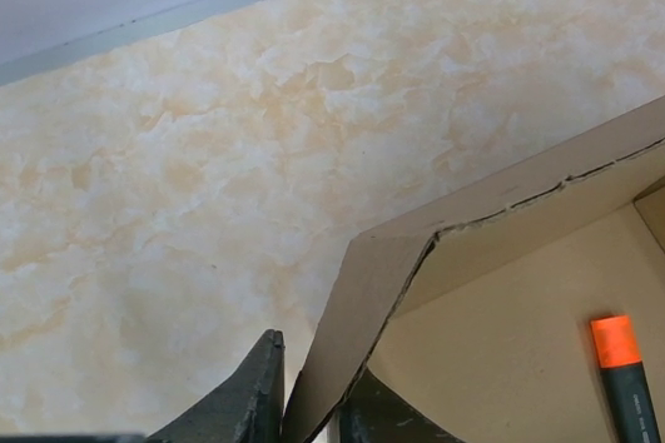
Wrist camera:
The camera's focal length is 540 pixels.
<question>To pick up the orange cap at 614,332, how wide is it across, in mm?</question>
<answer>That'd be about 25 mm.</answer>
